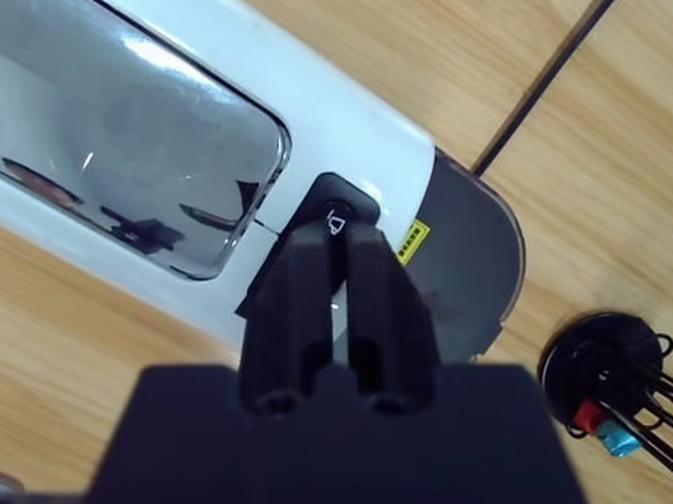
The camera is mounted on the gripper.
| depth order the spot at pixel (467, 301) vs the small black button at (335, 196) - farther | the spot at pixel (467, 301) |
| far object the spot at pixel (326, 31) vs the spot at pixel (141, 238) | the spot at pixel (326, 31) |
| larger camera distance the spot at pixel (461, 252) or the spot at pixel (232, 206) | the spot at pixel (461, 252) |
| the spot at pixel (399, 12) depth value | 0.32 m |
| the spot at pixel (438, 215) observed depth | 0.18 m |
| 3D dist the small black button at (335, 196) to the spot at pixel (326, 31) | 0.24 m |
